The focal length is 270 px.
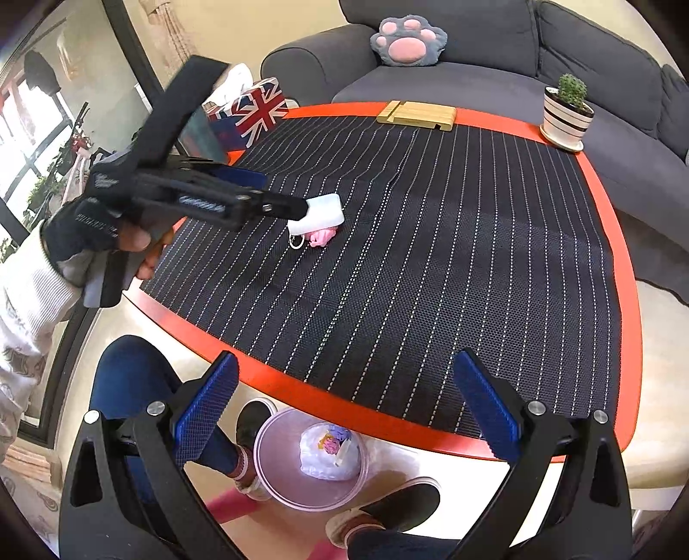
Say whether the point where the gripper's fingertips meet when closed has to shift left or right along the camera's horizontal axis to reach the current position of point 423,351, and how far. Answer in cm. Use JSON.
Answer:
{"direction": "right", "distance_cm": 6.0}

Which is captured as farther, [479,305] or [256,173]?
[256,173]

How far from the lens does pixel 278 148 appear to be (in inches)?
16.08

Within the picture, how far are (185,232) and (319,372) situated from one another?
295 mm

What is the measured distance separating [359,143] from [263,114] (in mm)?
238

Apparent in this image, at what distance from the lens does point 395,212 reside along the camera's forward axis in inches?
10.65

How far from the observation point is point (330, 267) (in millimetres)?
252

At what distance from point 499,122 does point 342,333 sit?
0.447 m

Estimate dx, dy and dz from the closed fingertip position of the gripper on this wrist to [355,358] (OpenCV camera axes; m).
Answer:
(0.008, 0.025, 0.071)

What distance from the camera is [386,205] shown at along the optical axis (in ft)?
0.908

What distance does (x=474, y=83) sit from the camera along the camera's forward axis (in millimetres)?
546

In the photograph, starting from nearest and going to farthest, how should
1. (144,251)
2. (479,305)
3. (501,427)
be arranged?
(501,427) → (144,251) → (479,305)

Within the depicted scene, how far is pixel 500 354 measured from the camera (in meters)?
0.175

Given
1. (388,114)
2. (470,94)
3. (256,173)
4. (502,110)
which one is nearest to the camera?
(256,173)

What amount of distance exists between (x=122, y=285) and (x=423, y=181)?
0.329 m

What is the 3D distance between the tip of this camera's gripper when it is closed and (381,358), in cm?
7.6

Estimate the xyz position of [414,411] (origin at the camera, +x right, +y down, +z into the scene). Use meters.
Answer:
(0.051, 0.095, 0.169)

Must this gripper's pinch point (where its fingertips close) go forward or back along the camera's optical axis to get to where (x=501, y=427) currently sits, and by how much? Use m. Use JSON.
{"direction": "back", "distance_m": 0.065}

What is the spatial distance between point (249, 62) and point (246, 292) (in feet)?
4.860

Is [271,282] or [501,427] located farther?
[271,282]

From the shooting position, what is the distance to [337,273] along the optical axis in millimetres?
246

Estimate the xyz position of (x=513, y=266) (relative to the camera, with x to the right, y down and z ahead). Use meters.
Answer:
(0.157, -0.011, 0.211)

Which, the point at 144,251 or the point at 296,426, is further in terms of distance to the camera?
the point at 296,426

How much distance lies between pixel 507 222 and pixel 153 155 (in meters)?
0.309

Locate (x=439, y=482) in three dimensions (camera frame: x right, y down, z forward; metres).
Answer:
(0.223, 0.476, 0.455)

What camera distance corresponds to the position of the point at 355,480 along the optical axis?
1.483 feet

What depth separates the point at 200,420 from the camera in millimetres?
71
